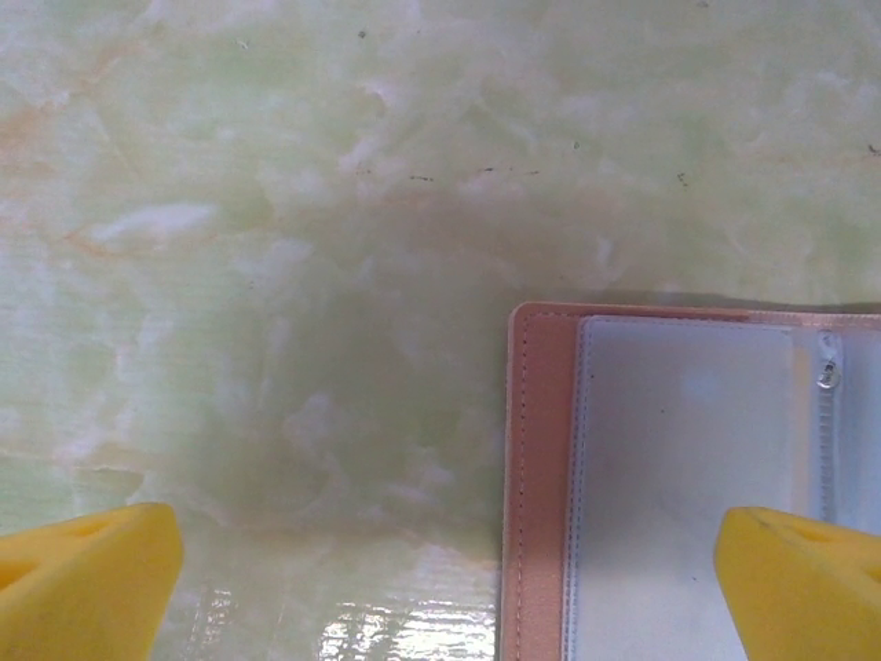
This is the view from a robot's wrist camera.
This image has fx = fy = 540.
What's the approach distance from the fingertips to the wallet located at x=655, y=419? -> approx. 3.4 cm
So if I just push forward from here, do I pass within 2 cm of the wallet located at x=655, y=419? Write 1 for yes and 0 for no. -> 0
